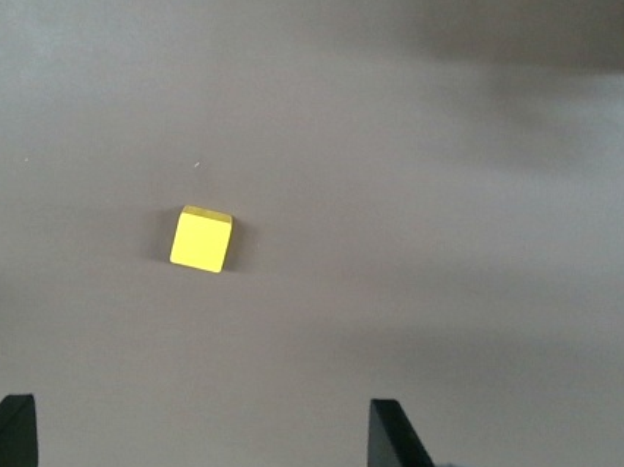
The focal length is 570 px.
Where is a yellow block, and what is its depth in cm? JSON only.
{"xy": [201, 242], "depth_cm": 53.5}
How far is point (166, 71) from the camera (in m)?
0.565
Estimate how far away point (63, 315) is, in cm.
60.3
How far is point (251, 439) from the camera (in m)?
0.620
